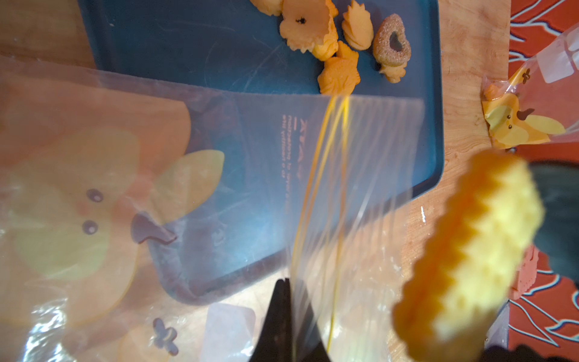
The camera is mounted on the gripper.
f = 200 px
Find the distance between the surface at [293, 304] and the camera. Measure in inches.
I'd say 3.1 in.

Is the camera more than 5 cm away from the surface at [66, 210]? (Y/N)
Y

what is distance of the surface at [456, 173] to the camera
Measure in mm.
Approximately 373 mm.

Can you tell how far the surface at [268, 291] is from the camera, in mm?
178 mm, roughly.

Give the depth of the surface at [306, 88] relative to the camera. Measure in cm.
The camera is 18.8 cm from the surface at [306, 88].

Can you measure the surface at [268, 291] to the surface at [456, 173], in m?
Somewhere around 0.388 m.

